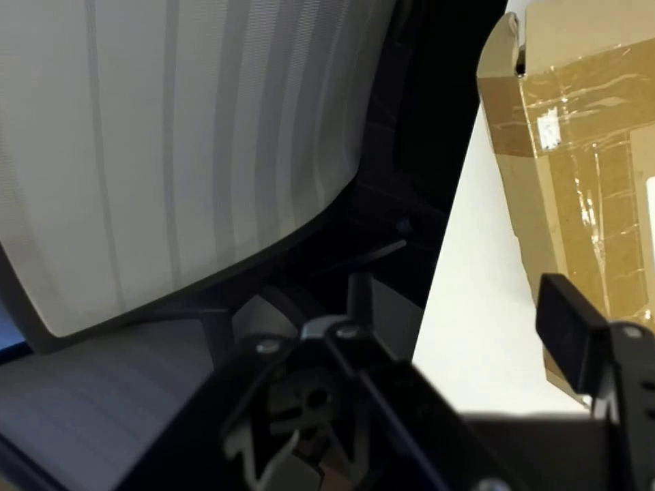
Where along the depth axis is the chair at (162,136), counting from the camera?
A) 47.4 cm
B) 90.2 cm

A

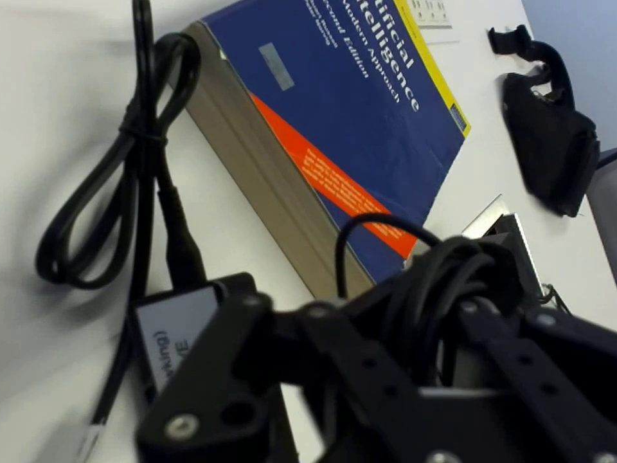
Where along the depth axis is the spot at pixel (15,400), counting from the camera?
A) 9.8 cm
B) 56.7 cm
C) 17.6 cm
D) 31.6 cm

C

